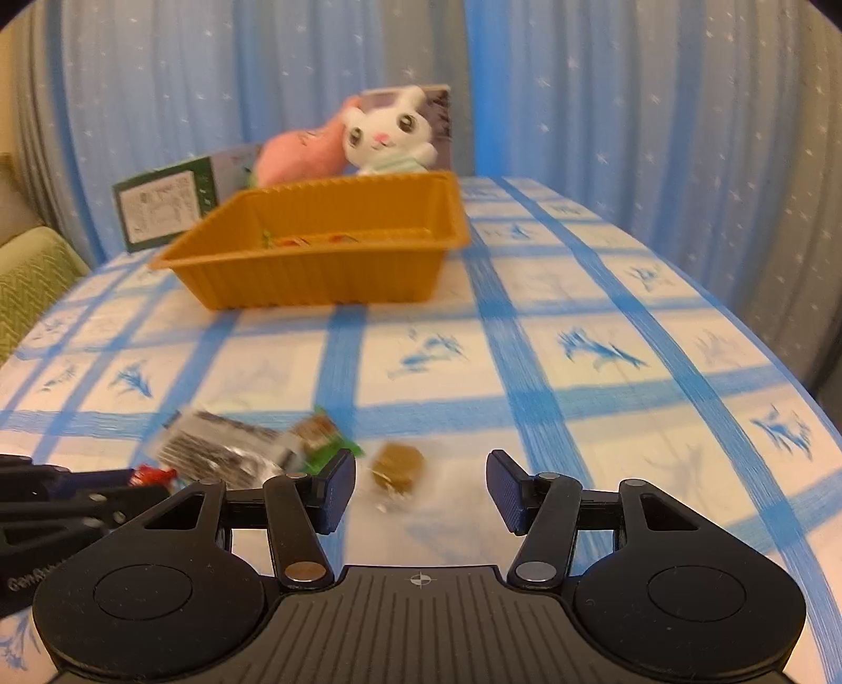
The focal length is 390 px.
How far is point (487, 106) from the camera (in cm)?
69.7
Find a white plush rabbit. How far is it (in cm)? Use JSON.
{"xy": [387, 139], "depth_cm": 47.1}
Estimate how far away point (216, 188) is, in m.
0.50
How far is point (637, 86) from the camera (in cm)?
55.6
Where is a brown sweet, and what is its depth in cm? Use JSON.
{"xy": [399, 464], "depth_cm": 18.5}
